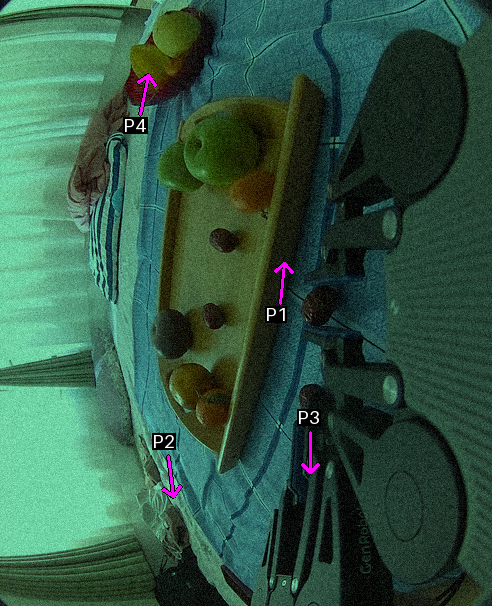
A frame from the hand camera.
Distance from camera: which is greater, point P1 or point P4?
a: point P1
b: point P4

b: point P4

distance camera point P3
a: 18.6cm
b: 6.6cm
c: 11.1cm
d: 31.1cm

c: 11.1cm

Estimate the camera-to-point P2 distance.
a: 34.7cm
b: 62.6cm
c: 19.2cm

b: 62.6cm

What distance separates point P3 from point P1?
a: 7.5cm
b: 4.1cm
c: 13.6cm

c: 13.6cm

